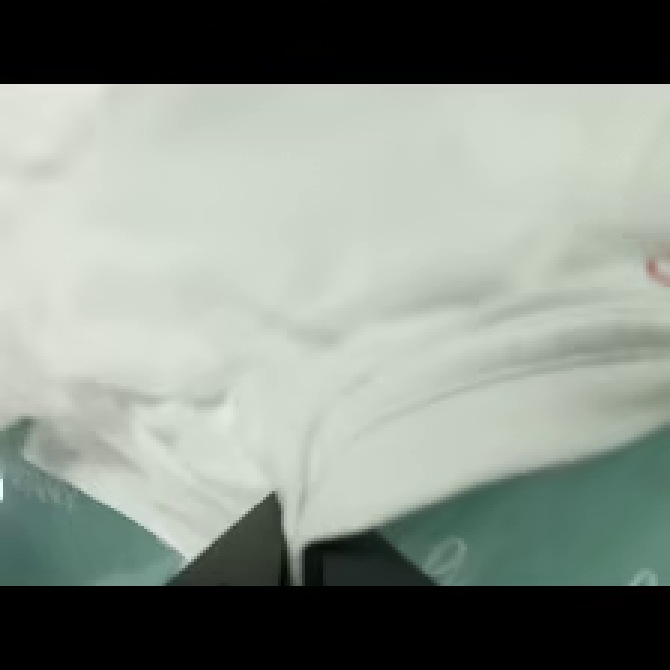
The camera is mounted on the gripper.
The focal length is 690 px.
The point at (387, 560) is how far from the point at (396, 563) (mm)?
2 mm

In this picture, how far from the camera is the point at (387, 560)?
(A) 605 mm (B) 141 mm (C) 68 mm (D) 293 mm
B

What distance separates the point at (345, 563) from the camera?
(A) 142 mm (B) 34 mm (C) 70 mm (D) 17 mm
A

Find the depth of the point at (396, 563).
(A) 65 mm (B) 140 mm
B

